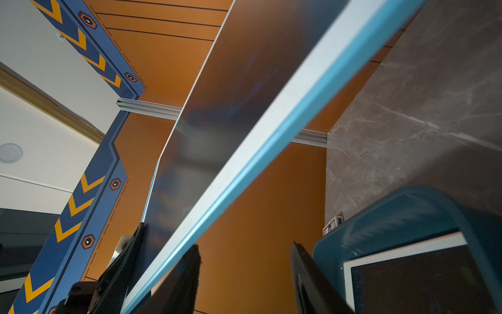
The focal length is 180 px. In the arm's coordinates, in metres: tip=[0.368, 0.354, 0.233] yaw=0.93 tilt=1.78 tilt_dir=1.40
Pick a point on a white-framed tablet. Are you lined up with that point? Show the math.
White-framed tablet: pixel (452, 240)
Going straight down, the gripper lands: right of the picture
Error right in the picture: about 0.073 m (measured in the arm's xy plane; from this camera angle, the point appears left of the landing spot)
Error up in the picture: about 0.082 m
Picture right, in the arm's axes = (cos(yaw), sin(yaw)) = (cos(0.93), sin(0.93)) = (0.598, 0.802)
Picture up, in the arm's axes = (-sin(yaw), cos(yaw)) = (-0.802, 0.598)
Move = error right * picture right + error up * picture up = 0.073 * (0.598, 0.802) + 0.082 * (-0.802, 0.598) = (-0.022, 0.108) m
Target = tip + move = (0.368, 0.354) + (-0.022, 0.108) = (0.346, 0.462) m
Length of the move = sqrt((-0.022)^2 + 0.108^2) = 0.110 m
Lined up (within 0.02 m)? 0.110 >= 0.02, so no
